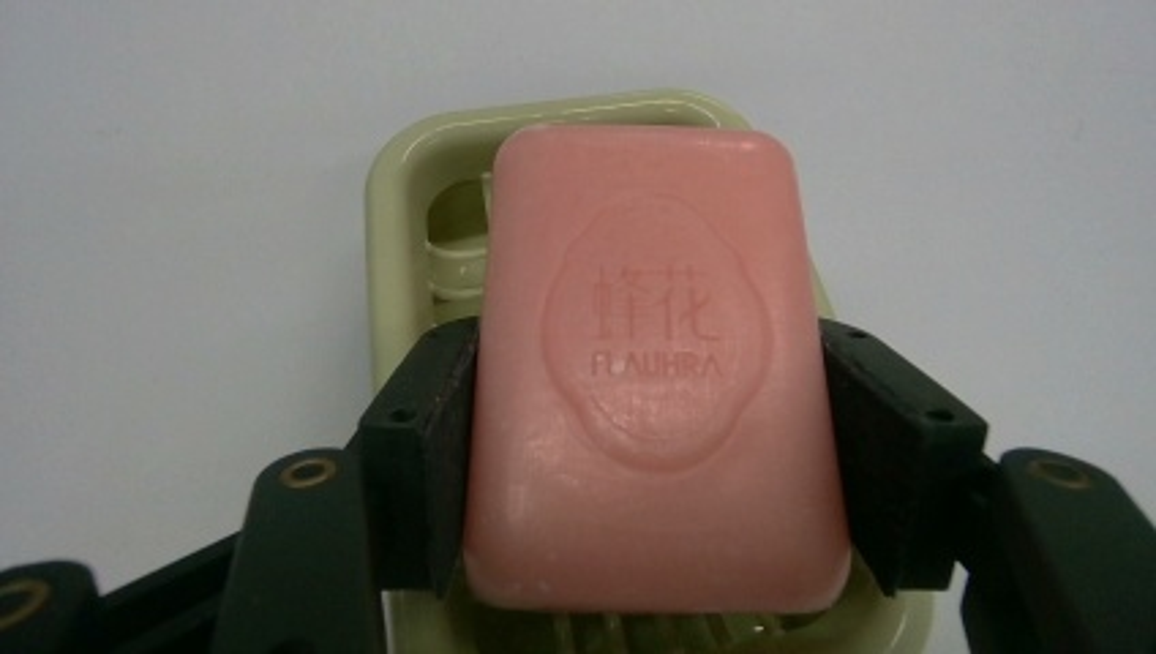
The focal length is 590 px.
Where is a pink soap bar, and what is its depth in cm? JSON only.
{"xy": [655, 500], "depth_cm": 6.7}
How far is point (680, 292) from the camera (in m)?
0.073
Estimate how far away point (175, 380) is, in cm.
13.2
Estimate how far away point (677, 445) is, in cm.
6.8
